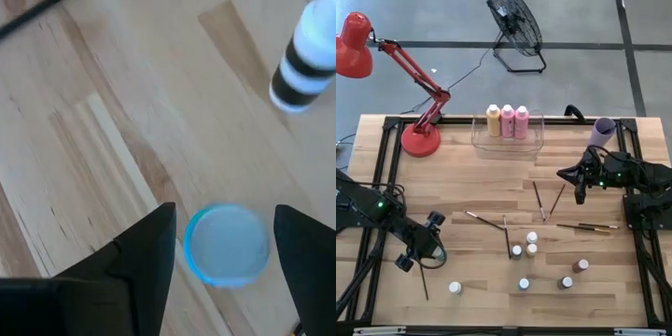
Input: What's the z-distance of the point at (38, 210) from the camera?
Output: 21.2 cm
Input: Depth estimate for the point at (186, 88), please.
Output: 22.1 cm
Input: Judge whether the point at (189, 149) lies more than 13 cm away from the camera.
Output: Yes
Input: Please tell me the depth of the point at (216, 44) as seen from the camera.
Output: 22.7 cm
